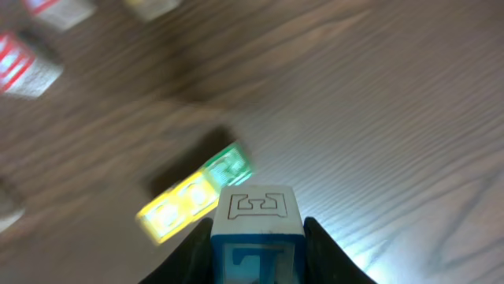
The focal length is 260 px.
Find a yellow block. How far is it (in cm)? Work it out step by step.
Location: (183, 204)
Edges: (145, 229), (211, 186)
Apparent size = sqrt((211 - 145)^2 + (229 - 186)^2) = 79 px
Physical size ≈ 6.1 cm
Distance from the camera = focal length * physical size / apparent size = 260 * 6.1 / 79 = 20.1 cm
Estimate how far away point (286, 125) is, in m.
0.223
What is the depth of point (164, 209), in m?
0.195
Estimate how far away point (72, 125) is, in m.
0.219
